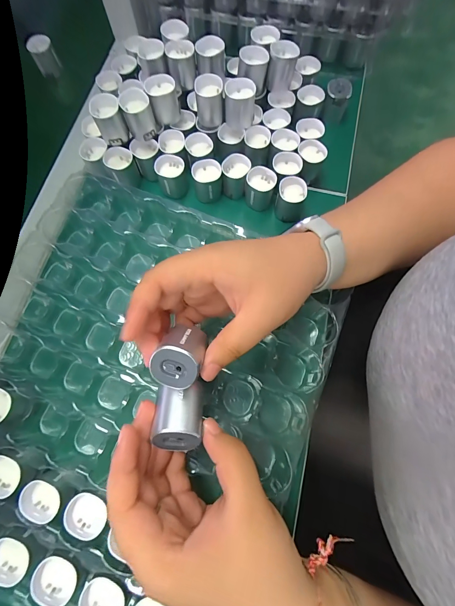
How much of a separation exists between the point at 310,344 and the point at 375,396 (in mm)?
90

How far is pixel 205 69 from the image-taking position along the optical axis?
328 mm

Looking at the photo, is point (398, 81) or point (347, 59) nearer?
point (347, 59)

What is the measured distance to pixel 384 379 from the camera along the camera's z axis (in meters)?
0.20

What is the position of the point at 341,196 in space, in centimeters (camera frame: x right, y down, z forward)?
(12.9, -11.9, 34.4)

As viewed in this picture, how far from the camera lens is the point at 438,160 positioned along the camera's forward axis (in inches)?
10.81

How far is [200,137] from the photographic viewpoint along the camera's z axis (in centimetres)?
32.8

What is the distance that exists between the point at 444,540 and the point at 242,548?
0.10 m

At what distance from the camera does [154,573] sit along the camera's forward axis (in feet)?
0.48

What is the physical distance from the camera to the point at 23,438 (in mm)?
242

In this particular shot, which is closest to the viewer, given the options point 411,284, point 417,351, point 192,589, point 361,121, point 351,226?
point 192,589

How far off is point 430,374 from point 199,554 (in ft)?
0.51

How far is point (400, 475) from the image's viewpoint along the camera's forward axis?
0.588 feet

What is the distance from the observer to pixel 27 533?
219 millimetres

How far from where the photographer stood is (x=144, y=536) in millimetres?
151

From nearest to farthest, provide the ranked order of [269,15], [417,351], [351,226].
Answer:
1. [417,351]
2. [351,226]
3. [269,15]

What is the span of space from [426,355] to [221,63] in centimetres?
34.6

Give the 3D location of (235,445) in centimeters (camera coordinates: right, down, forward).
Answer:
(0.5, 8.5, 18.1)

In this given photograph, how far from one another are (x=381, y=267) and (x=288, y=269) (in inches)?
3.79

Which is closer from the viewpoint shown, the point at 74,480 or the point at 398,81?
the point at 74,480

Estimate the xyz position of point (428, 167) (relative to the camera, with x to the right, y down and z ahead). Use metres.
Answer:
(0.180, -0.121, 0.274)

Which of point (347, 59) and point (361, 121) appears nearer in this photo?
point (347, 59)

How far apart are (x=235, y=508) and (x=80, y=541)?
0.13m
